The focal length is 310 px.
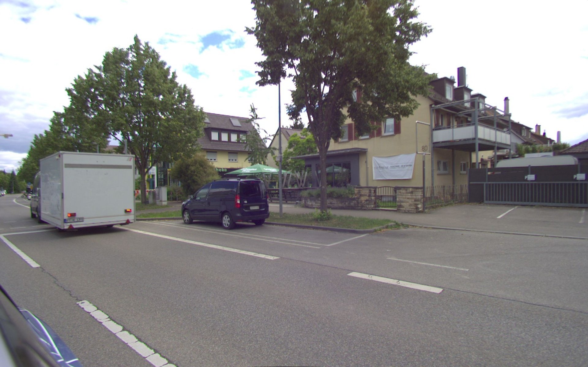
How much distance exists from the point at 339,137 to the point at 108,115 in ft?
46.3

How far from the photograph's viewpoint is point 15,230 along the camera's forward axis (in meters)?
12.3

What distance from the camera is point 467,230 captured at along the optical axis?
379 inches

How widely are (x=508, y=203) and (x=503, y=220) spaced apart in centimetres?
550

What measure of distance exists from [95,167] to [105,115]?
40.4 ft

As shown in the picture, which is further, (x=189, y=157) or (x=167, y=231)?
(x=189, y=157)

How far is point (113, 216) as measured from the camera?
33.7 ft

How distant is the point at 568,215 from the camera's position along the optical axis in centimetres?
1159

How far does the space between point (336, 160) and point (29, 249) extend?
20.7 meters

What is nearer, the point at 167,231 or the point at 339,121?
the point at 167,231

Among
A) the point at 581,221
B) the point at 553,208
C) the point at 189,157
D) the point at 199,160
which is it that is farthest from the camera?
the point at 199,160

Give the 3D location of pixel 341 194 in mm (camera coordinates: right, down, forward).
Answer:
(2726, 583, 15961)

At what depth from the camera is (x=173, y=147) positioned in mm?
22103

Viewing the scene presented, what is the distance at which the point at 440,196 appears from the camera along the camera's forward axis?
15.0m

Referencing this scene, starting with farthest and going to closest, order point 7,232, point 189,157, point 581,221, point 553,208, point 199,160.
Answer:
point 199,160, point 189,157, point 553,208, point 7,232, point 581,221

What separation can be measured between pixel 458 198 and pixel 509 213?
428cm

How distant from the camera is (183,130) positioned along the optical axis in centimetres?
2176

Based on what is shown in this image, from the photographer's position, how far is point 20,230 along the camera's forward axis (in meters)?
12.2

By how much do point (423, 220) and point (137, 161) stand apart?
10624 mm

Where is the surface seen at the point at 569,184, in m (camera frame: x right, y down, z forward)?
(12.69, 0.09, 13.85)

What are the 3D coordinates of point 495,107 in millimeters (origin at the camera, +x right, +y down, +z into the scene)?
(13426, -4778, 19890)

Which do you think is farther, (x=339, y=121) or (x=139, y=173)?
(x=339, y=121)

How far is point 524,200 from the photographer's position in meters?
15.1
